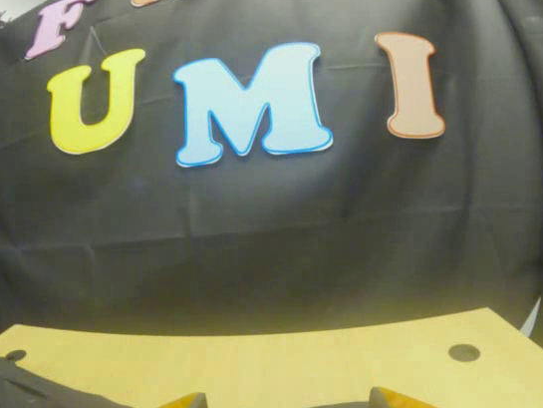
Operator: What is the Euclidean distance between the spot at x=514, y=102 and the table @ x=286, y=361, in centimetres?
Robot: 86.2 cm
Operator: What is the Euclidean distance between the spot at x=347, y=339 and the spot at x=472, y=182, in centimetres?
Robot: 52.1 cm
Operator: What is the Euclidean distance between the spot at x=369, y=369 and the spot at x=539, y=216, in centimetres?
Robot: 61.5 cm
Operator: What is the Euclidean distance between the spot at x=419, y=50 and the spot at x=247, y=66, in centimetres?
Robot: 42.9 cm
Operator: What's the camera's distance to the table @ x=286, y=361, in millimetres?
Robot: 458 mm
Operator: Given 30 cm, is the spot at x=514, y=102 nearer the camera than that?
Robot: no
